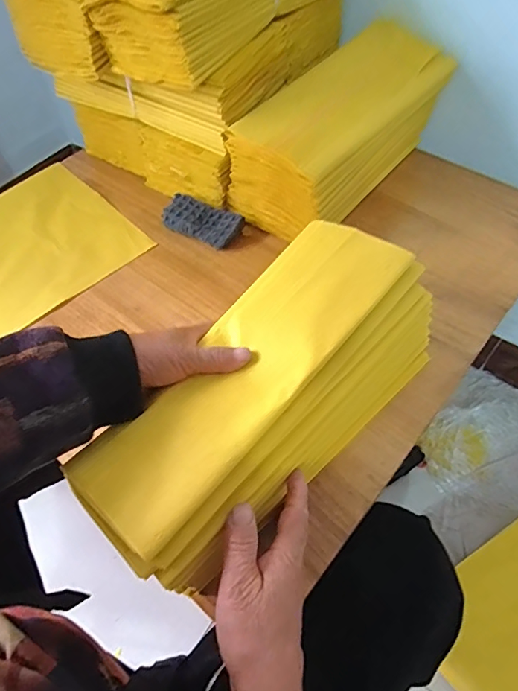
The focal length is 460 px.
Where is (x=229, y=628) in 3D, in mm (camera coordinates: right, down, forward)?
(-18, 172, 277)

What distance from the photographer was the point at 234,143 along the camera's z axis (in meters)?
0.549

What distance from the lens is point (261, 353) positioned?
0.373 metres

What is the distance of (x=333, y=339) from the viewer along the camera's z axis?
14.16 inches

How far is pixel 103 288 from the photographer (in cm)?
57.1

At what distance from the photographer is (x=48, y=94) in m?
1.211

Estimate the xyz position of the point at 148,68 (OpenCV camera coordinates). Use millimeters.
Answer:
(-126, -316, 522)

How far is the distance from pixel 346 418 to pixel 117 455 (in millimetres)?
184

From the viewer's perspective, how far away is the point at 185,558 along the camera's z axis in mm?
303

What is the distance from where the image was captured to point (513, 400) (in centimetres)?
96.3

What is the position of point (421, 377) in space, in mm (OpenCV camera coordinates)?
(172, 33, 482)

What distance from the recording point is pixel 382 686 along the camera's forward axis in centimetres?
36.6

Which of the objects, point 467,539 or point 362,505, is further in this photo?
point 467,539

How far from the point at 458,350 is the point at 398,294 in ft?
0.482

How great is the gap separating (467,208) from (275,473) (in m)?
0.495

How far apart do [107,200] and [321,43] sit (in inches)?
14.96

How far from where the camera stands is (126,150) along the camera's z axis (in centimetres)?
67.6

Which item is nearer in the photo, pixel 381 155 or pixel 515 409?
pixel 381 155

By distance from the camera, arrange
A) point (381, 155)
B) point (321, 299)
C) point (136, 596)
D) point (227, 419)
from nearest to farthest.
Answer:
point (227, 419) → point (321, 299) → point (381, 155) → point (136, 596)

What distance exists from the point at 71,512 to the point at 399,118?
881mm

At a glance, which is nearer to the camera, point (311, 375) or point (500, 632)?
point (311, 375)

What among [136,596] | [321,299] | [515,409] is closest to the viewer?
[321,299]

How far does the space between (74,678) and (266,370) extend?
0.800ft
